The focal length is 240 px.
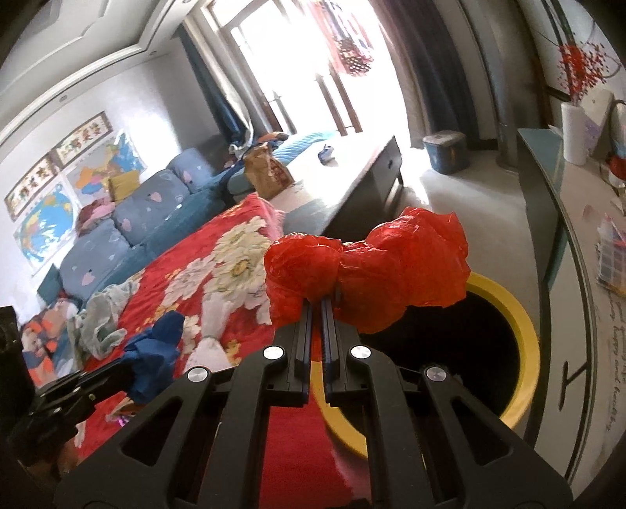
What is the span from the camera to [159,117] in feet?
7.894

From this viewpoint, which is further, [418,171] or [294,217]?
[418,171]

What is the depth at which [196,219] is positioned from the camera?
1975 mm

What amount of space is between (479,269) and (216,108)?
2916mm

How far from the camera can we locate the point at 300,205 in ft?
2.999

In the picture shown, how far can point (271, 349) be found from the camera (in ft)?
0.263

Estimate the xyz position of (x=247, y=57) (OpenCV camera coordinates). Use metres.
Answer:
(-0.762, -2.213, 2.067)

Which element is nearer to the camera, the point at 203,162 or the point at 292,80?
the point at 292,80

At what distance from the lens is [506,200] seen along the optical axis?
39.33 inches

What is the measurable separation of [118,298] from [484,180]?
1.876 m

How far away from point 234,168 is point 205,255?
191.6 centimetres

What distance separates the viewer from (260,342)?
0.261 m

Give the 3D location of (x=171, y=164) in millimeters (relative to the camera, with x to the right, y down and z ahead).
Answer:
(-1772, -1060, 2525)

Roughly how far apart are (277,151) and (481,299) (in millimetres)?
1919

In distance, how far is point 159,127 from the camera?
8.047 feet

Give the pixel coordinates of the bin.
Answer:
(524, 337)

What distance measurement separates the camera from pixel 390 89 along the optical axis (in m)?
2.103

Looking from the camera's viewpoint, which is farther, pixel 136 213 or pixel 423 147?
pixel 136 213
